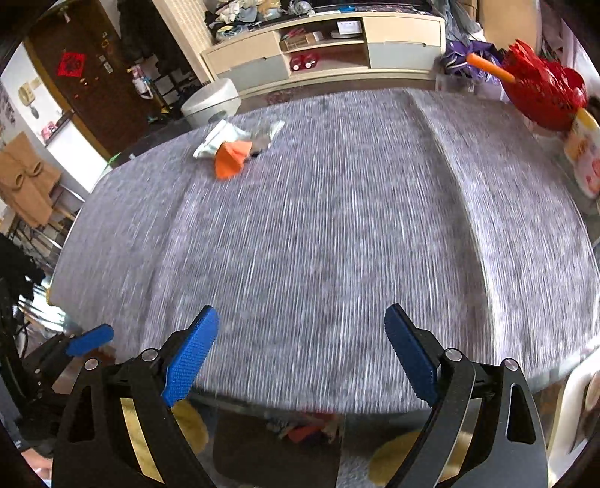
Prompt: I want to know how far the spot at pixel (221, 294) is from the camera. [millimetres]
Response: Close to 189 mm.

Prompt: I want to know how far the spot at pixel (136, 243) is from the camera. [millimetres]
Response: Close to 262 mm.

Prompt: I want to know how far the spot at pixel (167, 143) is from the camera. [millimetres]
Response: Close to 397 mm.

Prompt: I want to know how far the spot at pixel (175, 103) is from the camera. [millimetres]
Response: Close to 1585 mm.

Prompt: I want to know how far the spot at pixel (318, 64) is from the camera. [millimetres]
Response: Close to 1174 mm.

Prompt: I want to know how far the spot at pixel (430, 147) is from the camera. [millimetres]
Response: Close to 208 mm.

